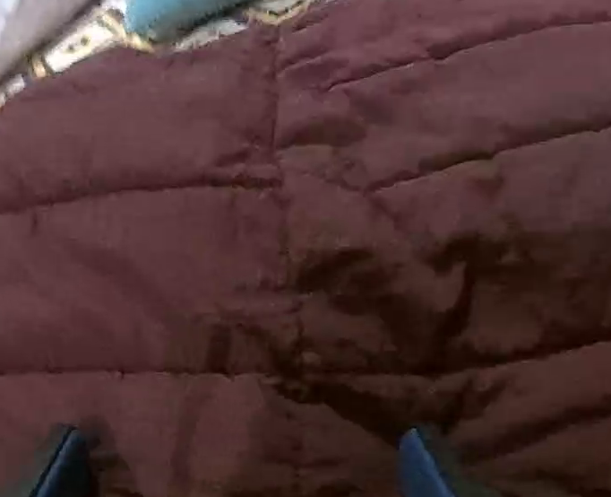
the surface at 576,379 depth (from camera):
9.6 centimetres
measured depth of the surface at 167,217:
13.5 centimetres
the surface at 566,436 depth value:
9.3 centimetres
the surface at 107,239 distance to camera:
13.2 centimetres
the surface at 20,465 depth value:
9.7 centimetres
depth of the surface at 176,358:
11.4 centimetres
